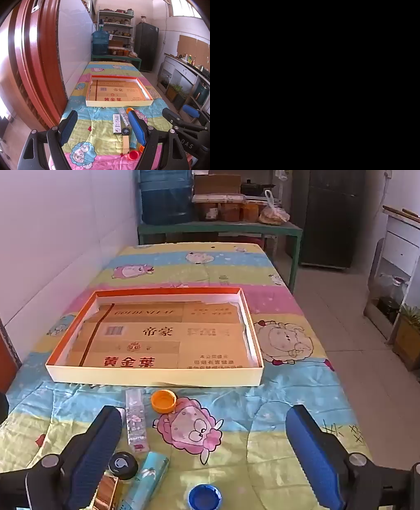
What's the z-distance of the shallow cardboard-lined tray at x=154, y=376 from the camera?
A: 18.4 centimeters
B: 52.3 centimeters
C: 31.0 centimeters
C: 31.0 centimeters

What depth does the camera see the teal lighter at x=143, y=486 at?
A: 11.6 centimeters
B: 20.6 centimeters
B: 20.6 centimeters

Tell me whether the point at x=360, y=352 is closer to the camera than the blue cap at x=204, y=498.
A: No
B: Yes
A: No

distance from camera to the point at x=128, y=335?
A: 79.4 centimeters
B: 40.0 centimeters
B: 40.0 centimeters

